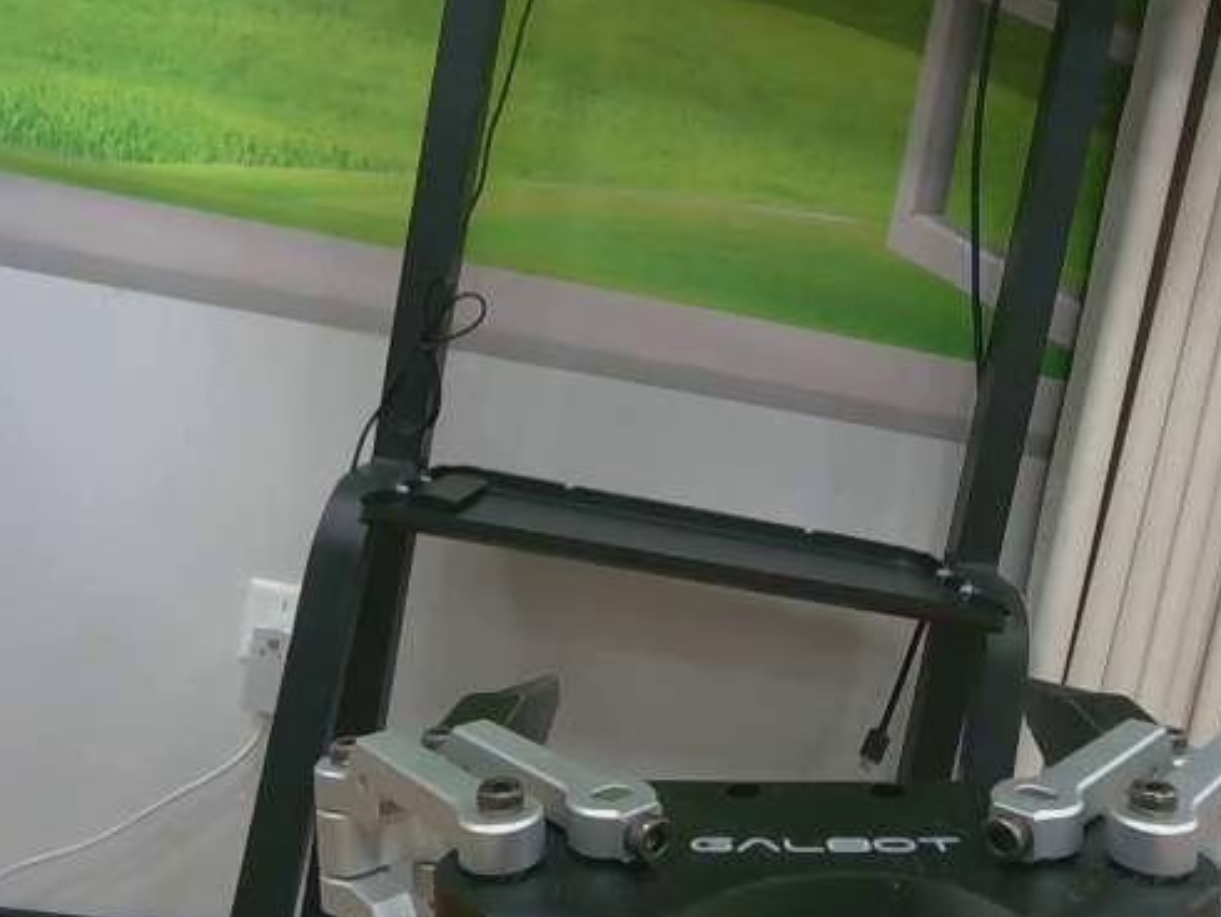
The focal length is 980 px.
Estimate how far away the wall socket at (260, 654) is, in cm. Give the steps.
Real size ≈ 13.0 cm
Opposite edges: (249, 710), (275, 580)
Size in pixels = sqrt((275 - 249)^2 + (710 - 580)^2) = 133 px
Distance = focal length * real size / size in pixels = 980 * 13.0 / 133 = 95.8 cm
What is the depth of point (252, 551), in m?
0.95
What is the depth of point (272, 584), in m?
0.96
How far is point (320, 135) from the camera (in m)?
0.92
